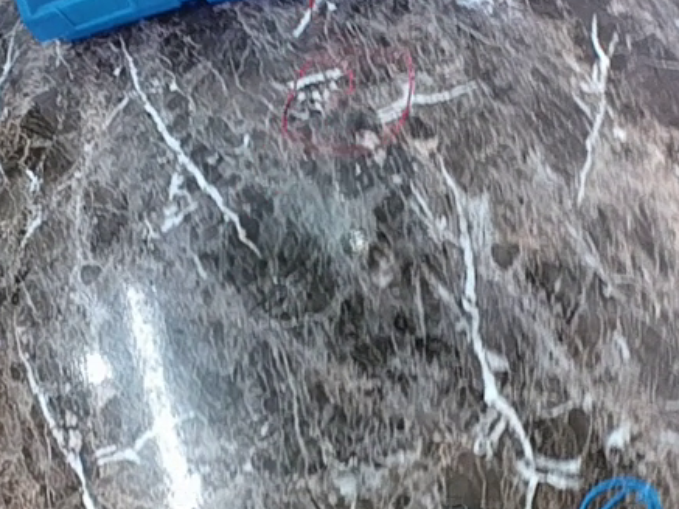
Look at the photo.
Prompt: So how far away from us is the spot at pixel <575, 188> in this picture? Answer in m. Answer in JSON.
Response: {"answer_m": 0.289}

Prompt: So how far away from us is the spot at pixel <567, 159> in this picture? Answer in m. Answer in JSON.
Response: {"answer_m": 0.298}

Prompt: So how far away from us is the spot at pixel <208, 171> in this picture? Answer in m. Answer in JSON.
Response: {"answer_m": 0.341}

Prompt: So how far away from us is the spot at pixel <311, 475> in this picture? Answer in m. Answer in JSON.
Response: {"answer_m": 0.249}

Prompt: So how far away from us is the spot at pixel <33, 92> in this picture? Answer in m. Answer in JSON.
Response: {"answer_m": 0.428}

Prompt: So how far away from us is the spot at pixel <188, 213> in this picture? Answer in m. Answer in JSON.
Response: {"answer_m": 0.330}

